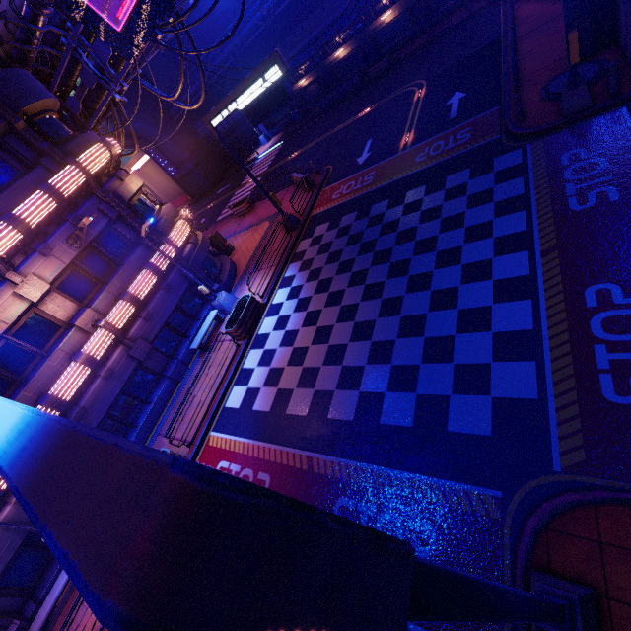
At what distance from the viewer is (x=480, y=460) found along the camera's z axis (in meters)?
6.82

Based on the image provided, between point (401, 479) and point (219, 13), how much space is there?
50.8 meters

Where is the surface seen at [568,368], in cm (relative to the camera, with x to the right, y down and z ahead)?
(551, 115, 688)

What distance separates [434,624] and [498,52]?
25.0 m

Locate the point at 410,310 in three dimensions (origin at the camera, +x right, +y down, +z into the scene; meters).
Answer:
(3.15, -0.18, 10.46)

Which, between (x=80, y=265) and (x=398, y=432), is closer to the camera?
(x=398, y=432)

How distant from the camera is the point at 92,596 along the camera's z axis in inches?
22.5

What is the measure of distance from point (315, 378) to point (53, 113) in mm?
17586

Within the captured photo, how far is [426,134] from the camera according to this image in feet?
55.9

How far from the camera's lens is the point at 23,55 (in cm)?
1648

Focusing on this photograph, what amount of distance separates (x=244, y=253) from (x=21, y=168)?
11.7 meters

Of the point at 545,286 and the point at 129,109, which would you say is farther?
the point at 129,109

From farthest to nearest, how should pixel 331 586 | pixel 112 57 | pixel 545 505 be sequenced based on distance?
1. pixel 112 57
2. pixel 545 505
3. pixel 331 586

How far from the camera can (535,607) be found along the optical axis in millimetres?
2824

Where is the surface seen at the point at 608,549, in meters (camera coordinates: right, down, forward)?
(4.61, 3.68, 4.96)

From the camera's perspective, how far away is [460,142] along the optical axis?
14.6 meters

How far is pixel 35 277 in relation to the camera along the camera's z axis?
1245 cm

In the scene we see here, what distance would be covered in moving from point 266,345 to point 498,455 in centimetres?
977

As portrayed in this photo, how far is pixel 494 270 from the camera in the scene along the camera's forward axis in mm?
9453

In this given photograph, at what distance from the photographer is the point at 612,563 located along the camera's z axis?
15.9 feet

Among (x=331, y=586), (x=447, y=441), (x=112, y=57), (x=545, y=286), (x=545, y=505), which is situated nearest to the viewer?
(x=331, y=586)

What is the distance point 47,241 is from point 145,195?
7238 mm

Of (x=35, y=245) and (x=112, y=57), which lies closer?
(x=35, y=245)
